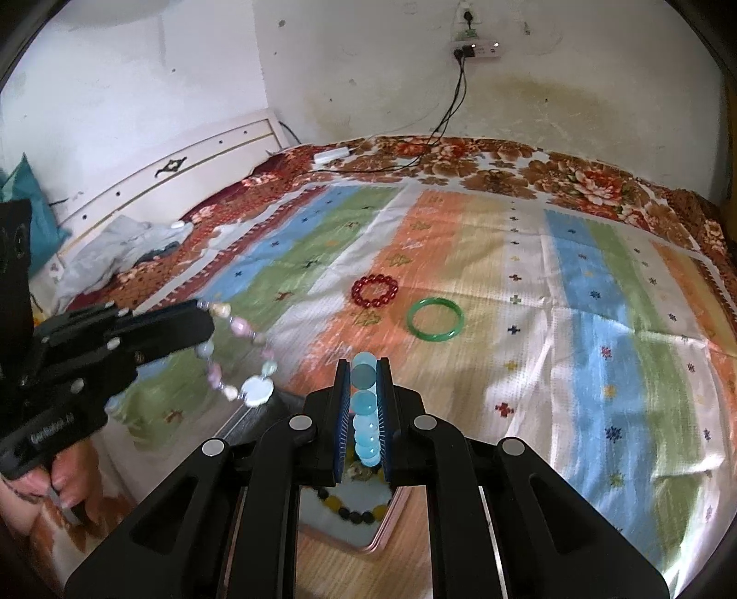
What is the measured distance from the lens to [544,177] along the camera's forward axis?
0.703m

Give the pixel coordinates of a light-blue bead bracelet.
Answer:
(366, 409)

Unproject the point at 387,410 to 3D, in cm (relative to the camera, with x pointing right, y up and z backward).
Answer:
(0.6, -3.4, -8.5)

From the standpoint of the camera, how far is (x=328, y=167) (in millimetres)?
956

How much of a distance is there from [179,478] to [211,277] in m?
0.531

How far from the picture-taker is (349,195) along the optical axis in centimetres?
74.1

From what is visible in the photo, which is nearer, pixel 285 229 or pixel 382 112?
pixel 285 229

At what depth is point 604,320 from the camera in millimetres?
294

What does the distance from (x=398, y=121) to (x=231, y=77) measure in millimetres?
807

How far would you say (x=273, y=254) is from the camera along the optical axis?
535 millimetres

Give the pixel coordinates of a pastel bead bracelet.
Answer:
(240, 349)

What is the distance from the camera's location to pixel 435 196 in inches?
25.96

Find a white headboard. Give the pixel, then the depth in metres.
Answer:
(175, 174), 0.794 metres

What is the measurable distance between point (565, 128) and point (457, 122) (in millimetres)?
417

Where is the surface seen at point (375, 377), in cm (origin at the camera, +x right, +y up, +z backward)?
(0.3, -3.2, -11.9)

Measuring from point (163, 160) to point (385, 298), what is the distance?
3.253ft

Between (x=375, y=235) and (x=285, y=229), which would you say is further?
(x=285, y=229)

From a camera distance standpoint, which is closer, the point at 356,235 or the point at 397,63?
the point at 356,235

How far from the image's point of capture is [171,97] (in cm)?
67.7

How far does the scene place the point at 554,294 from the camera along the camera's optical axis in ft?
1.154
